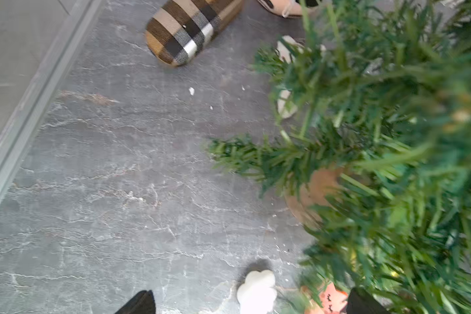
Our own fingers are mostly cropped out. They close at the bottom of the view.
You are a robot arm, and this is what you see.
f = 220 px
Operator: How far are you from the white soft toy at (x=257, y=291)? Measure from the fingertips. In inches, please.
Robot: Roughly 7.3 inches.
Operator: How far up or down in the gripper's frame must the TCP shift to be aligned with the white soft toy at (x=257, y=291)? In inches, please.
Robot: Down by 5.6 inches.
